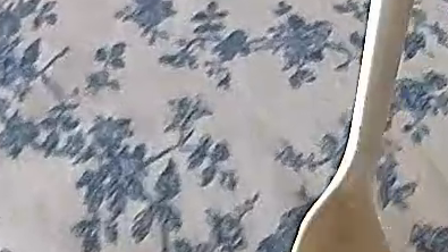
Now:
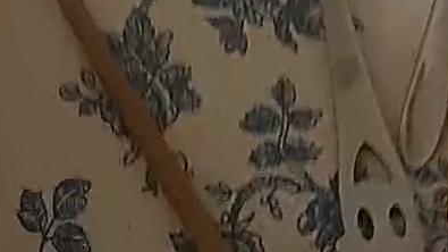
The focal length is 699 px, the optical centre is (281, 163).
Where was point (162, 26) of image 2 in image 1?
out of view
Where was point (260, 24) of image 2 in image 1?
out of view
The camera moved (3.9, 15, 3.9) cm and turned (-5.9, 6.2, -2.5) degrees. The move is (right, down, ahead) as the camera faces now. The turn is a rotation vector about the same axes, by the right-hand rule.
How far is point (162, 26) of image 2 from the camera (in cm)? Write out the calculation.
Match in image 1: out of view, so can't triangulate
Estimated depth ~ 17.1 cm
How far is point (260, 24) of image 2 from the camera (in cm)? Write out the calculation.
Match in image 1: out of view, so can't triangulate
Estimated depth ~ 17.3 cm
